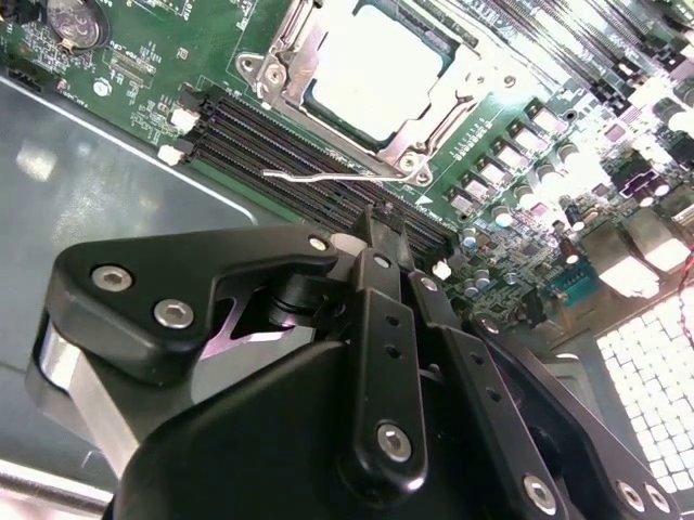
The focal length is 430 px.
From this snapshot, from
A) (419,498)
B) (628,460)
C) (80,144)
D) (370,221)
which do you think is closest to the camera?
(419,498)

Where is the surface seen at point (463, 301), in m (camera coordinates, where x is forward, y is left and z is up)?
(0.263, -0.072, -0.027)

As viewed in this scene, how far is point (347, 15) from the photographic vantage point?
15.9cm

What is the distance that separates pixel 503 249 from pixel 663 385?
9.3 cm

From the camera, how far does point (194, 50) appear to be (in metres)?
0.179

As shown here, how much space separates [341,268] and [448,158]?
0.109m

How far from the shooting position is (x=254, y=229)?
0.350 ft

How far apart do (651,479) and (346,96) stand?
15.7cm

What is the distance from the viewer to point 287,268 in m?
0.104

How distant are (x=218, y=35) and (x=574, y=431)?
18.4 cm

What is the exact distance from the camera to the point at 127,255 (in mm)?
79

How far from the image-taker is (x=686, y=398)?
0.565 ft

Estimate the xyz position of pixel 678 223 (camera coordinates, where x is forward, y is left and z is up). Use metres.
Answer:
(0.194, -0.152, 0.016)

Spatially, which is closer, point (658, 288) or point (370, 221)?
point (370, 221)

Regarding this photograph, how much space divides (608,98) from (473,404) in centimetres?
14.9

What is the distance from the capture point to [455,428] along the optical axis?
0.263 feet

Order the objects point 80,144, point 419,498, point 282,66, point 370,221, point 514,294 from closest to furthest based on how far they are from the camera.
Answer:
point 419,498
point 370,221
point 282,66
point 80,144
point 514,294

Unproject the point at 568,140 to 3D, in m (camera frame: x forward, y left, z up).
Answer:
(0.189, -0.099, 0.052)

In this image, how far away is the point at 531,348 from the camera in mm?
246

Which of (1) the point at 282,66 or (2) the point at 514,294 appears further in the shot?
(2) the point at 514,294

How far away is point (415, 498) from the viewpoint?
64 mm

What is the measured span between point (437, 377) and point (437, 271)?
13.3 cm

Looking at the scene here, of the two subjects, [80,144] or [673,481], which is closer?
[673,481]
